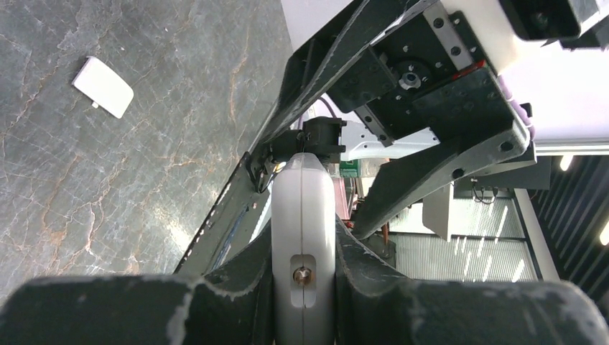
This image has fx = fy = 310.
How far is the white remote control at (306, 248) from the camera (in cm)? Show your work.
Physical span ≈ 1.6 cm
Opposite edges: (271, 248), (335, 248)
Span in the image = 335 − 271 = 64 px
Distance = focal length × physical span ÷ span in the image = 310 × 1.6 ÷ 64 = 7.8 cm
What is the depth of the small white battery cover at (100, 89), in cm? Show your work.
Physical span ≈ 3.5 cm
Opposite edges: (92, 101), (115, 72)
Span in the image = √((115 − 92)² + (101 − 72)²) = 37 px
Distance = focal length × physical span ÷ span in the image = 310 × 3.5 ÷ 37 = 29.3 cm
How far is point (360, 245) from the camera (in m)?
0.100
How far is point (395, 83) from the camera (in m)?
0.207
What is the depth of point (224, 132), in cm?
46.7
